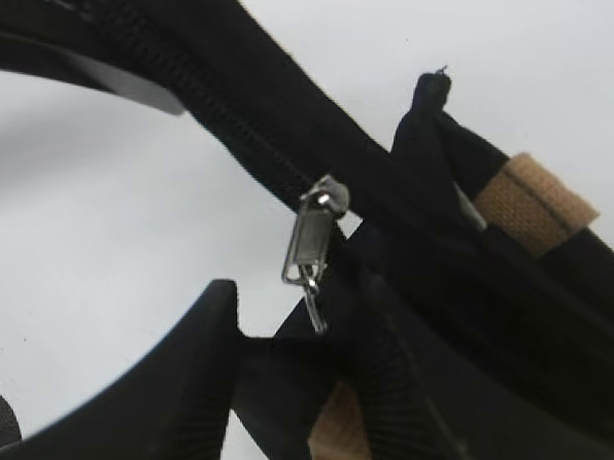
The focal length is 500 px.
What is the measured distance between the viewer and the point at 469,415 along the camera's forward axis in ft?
0.226

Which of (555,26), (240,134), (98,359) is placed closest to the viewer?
(240,134)

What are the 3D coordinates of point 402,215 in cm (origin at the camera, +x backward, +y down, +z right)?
(-12.4, -0.4, 2.3)

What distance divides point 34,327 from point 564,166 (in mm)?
354

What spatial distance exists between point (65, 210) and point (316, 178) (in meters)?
0.305

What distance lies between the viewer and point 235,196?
34.3cm

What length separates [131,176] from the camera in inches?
14.07

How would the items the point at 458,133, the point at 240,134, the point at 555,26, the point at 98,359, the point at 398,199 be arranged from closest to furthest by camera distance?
the point at 240,134 < the point at 398,199 < the point at 458,133 < the point at 98,359 < the point at 555,26

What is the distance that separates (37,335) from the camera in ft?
1.074

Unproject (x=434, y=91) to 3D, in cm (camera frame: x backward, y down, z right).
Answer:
(-14.7, -4.1, 3.7)

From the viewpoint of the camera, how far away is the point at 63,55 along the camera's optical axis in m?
0.087

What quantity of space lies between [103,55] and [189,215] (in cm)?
26.1

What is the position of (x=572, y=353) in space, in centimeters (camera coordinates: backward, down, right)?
(-13.6, 3.3, 7.0)

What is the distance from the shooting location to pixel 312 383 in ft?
0.430

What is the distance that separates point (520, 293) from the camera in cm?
13.7

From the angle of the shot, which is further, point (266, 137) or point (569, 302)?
point (569, 302)

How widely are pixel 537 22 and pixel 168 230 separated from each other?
0.974 feet

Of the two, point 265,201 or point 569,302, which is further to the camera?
point 265,201

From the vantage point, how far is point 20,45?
8.7 centimetres

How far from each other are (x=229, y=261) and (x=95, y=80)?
0.236 metres

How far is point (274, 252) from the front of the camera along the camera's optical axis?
326 millimetres

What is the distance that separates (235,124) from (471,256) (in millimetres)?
78

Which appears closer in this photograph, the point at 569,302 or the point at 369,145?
the point at 369,145
